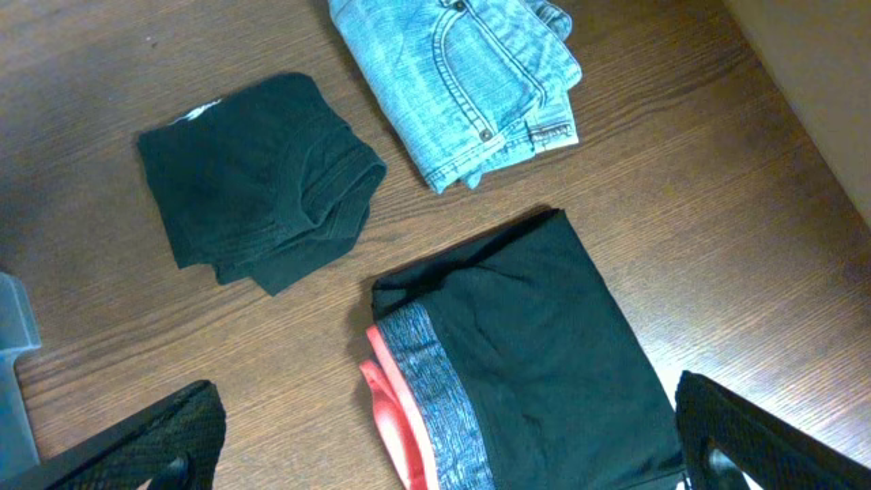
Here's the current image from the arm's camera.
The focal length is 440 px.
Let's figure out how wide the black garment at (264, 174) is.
16.1 cm or so.
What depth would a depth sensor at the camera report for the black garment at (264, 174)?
Depth: 33.5 cm.
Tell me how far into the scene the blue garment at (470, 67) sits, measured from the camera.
35.0 cm, roughly.
